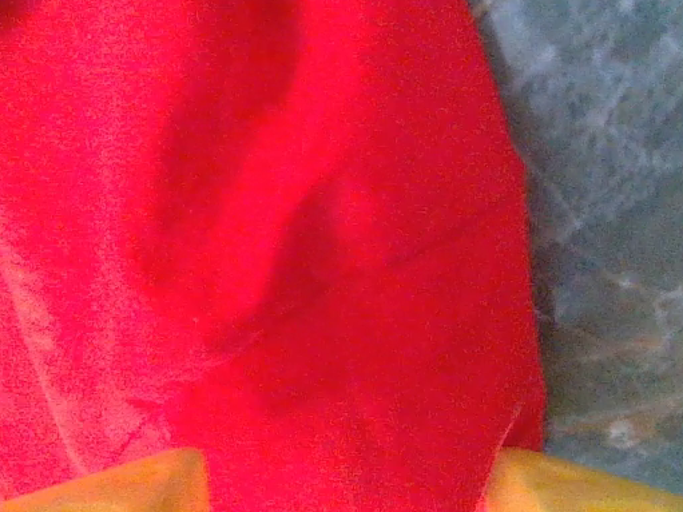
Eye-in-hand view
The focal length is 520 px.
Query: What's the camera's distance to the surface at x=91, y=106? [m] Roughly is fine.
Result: 0.09 metres.
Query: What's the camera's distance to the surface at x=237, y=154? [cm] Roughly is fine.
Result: 9 centimetres.
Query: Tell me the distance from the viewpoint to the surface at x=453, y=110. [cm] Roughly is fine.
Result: 7 centimetres.
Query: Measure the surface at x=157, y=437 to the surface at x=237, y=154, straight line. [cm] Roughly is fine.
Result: 7 centimetres.
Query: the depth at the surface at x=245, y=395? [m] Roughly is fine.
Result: 0.10 metres.
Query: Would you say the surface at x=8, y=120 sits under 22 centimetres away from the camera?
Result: Yes.
